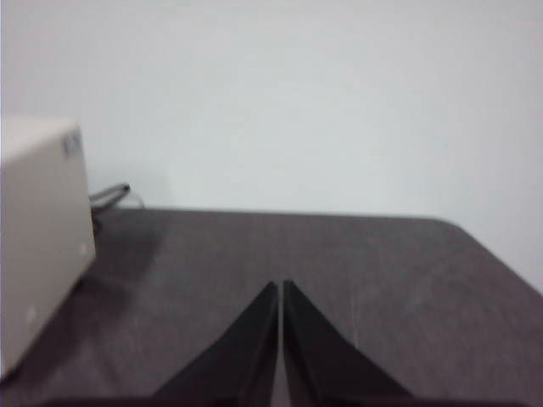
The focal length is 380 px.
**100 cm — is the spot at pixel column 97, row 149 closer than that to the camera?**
yes

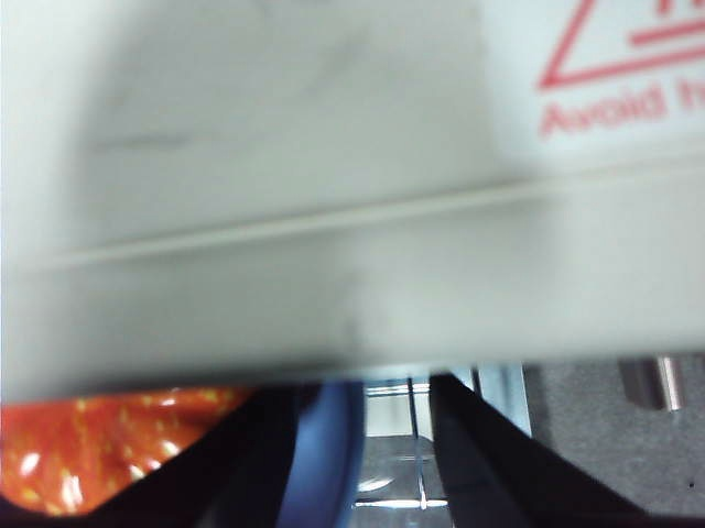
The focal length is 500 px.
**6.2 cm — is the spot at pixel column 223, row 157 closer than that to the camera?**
no

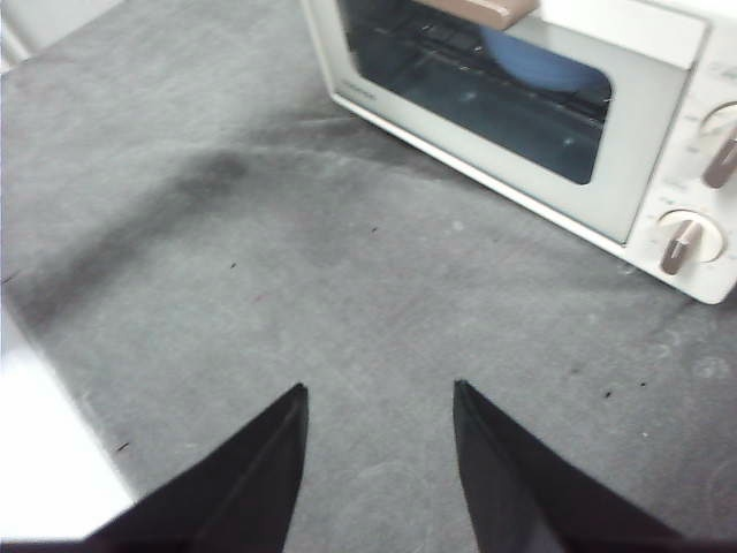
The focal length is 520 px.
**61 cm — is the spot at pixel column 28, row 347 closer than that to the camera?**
yes

